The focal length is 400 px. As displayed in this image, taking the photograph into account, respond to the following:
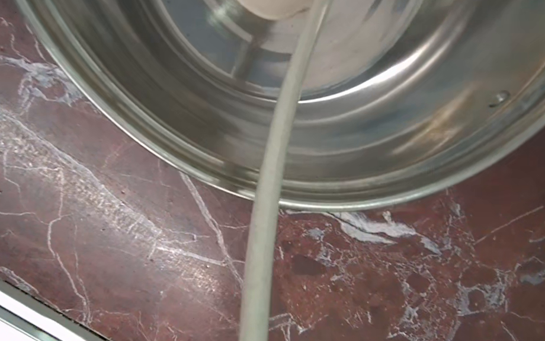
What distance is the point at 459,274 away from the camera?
12.79 inches

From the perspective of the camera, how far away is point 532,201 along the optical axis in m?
0.322

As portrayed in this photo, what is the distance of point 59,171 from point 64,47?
14.1 cm

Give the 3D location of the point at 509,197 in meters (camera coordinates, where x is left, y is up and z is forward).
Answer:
(-0.183, -0.021, 0.318)

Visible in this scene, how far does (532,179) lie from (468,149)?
0.182m

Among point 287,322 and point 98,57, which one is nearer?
point 98,57

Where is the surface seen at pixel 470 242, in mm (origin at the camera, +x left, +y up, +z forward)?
(-156, -55, 320)

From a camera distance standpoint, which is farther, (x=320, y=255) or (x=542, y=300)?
(x=542, y=300)

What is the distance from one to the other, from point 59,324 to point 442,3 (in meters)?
0.323

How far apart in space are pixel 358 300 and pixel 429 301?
61 millimetres

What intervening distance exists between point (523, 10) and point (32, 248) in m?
0.313

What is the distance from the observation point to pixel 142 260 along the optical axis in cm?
27.9

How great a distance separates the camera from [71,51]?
0.471ft

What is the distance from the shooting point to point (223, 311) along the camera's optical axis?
0.296 metres

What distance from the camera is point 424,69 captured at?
236 millimetres

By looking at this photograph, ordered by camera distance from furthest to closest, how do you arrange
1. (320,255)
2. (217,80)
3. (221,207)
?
(320,255) → (221,207) → (217,80)

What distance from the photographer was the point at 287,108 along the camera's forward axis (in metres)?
0.126

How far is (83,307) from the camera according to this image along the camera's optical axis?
27.8 cm

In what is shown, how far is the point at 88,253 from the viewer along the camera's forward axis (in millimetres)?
271

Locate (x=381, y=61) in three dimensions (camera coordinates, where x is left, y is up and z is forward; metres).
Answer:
(-0.069, 0.064, 0.270)

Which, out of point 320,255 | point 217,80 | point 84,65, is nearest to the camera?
point 84,65

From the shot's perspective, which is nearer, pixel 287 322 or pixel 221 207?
pixel 221 207

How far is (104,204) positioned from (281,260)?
131mm
